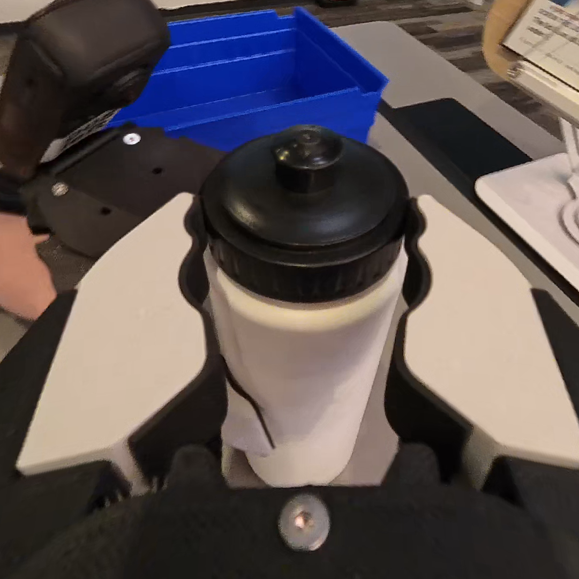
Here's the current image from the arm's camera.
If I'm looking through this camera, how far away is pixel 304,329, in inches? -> 5.1
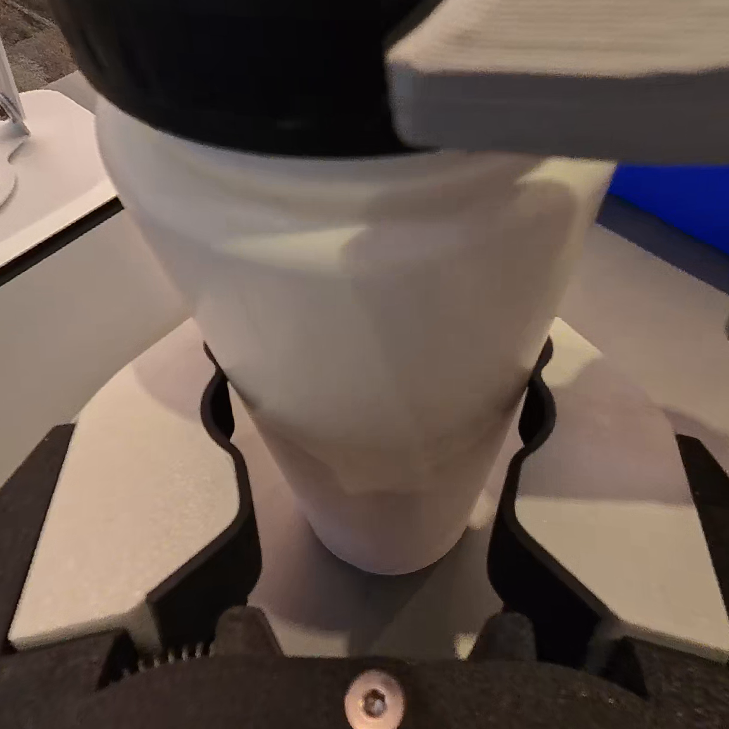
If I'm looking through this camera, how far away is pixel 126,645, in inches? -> 2.4
